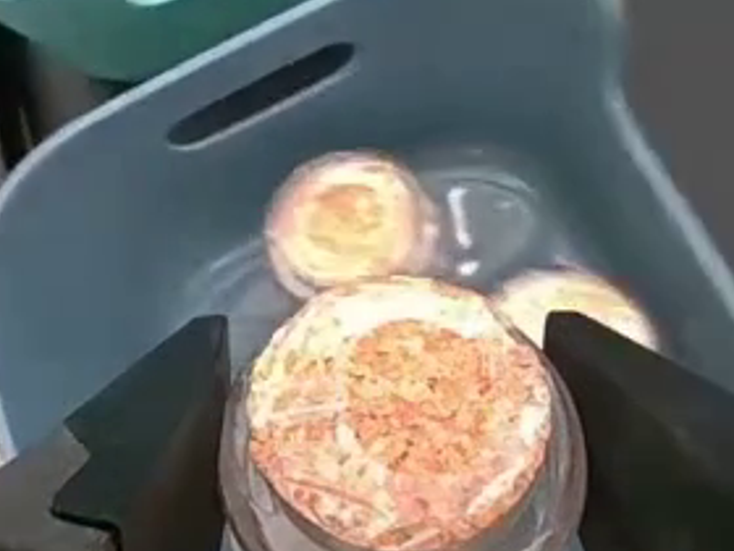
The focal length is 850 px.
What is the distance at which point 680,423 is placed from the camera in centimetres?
7.6

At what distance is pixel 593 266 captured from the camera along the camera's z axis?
0.227 metres

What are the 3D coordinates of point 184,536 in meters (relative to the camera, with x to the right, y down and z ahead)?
(-0.017, 0.024, 0.080)

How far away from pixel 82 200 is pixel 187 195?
0.028 meters

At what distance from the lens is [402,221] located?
0.179 metres

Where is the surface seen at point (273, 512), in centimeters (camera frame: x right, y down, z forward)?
(-0.9, 2.3, 8.4)

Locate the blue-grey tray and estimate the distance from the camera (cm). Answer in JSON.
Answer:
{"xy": [606, 148], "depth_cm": 19.4}

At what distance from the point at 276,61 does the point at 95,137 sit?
4.2 centimetres

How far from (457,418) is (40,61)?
228mm

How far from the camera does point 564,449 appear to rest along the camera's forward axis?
0.087 meters

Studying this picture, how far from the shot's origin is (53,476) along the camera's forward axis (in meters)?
0.064

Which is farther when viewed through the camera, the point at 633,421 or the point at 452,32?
the point at 452,32

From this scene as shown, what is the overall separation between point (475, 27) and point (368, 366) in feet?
0.389

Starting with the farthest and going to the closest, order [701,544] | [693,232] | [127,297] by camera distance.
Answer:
[127,297] → [693,232] → [701,544]

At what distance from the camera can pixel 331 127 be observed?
206 millimetres

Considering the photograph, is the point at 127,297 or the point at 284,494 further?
the point at 127,297

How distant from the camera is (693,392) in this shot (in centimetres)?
8.3

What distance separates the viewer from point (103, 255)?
20.0 centimetres
